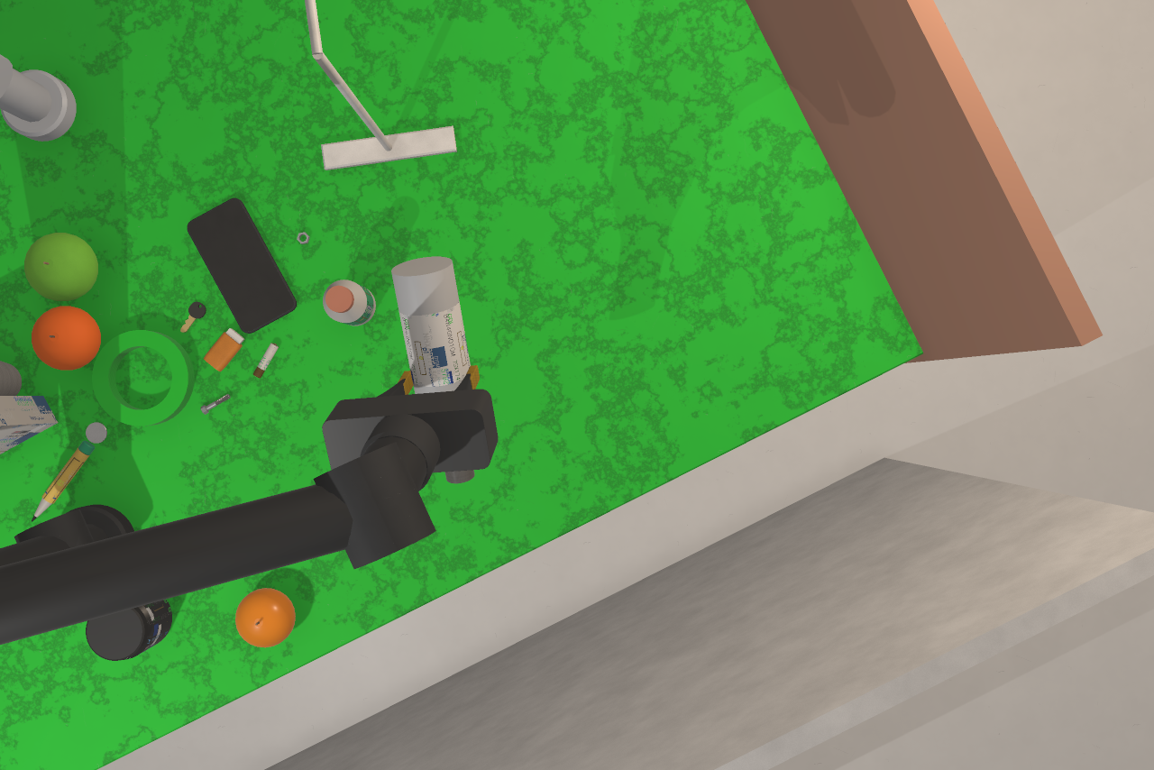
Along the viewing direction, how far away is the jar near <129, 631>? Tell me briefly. Close to 1.41m.
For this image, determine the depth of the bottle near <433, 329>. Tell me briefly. Its depth is about 1.21m.
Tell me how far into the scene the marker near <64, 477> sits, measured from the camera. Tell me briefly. It's 1.49m away.
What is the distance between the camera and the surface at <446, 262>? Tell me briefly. Around 1.21m.
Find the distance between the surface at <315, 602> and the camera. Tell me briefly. Maybe 1.50m.
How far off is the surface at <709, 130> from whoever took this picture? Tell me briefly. The depth is 1.51m.
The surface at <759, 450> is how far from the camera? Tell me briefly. Around 2.11m.
